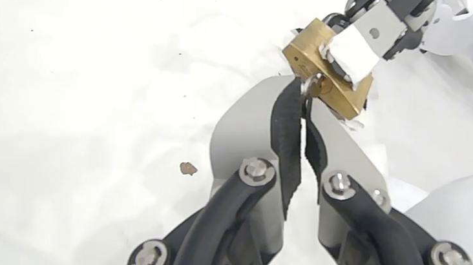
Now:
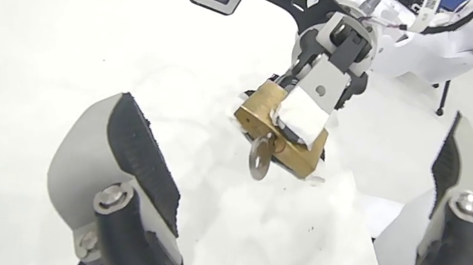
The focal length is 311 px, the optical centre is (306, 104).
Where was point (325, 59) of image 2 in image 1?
[383, 4]
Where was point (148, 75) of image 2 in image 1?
[200, 19]
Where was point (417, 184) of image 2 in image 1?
[445, 175]
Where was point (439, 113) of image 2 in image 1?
out of view
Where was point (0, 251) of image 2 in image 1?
[50, 154]
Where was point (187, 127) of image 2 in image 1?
[230, 74]
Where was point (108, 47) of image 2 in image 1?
out of view
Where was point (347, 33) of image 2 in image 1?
out of view
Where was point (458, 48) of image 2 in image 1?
out of view
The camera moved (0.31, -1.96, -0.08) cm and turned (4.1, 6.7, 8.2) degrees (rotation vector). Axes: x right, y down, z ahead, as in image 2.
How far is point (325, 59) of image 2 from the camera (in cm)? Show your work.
Same point in image 1: (383, 4)
Lens distortion: small
With the camera's turn undone = (383, 4) rotated by (-4.1, -6.7, -8.2) degrees = (331, 23)
Shift in y = 23 - 59 = -36 px
Pixels from centre = 23 - 104 = -81 px
Depth = (focal length · move down - pixels from centre · move ahead) / shift = (311 · (-1.96) - (-81) · (-0.08)) / (-36) = (-609.56 - 6.48) / (-36) = -616.04 / (-36) = 17.1 cm
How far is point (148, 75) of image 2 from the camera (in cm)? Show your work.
Same point in image 1: (200, 19)
Lens distortion: small
With the camera's turn undone = (200, 19) rotated by (-4.1, -6.7, -8.2) degrees = (150, 58)
Shift in y = 58 - 75 = -17 px
Pixels from centre = 58 - 104 = -46 px
Depth = (focal length · move down - pixels from centre · move ahead) / shift = (311 · (-1.96) - (-46) · (-0.08)) / (-17) = (-609.56 - 3.68) / (-17) = -613.24 / (-17) = 36.1 cm
